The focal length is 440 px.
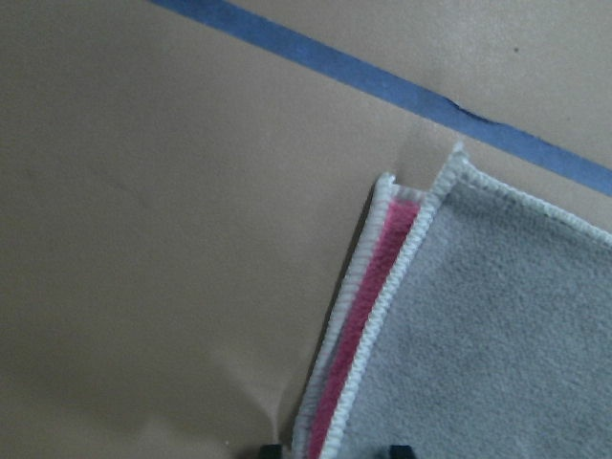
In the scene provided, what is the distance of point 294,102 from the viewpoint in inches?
6.12

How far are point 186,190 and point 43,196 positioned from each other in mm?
45

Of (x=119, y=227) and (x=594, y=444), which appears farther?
(x=594, y=444)

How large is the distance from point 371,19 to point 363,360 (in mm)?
122

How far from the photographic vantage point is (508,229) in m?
0.167

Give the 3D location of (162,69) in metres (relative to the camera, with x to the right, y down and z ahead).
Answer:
(-0.048, -0.054, 0.147)

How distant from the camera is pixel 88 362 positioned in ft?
0.480

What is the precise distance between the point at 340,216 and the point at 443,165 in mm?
43

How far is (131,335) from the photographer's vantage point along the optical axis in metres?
0.148

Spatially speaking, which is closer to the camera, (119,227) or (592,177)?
(119,227)

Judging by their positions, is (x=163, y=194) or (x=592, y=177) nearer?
(x=163, y=194)

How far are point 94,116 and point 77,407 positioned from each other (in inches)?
3.77

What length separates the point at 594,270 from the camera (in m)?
0.173

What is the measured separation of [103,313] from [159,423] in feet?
0.138

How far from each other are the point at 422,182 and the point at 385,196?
0.016 m

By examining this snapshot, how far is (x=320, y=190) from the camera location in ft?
0.519

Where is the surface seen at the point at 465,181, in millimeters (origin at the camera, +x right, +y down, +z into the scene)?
(58, -19, 163)

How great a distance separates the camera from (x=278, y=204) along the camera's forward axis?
6.13 inches

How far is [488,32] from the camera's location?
16.8 centimetres

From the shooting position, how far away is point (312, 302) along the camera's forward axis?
0.159 m

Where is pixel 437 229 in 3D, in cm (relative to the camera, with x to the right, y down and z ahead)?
(4.8, -0.1, 16.4)
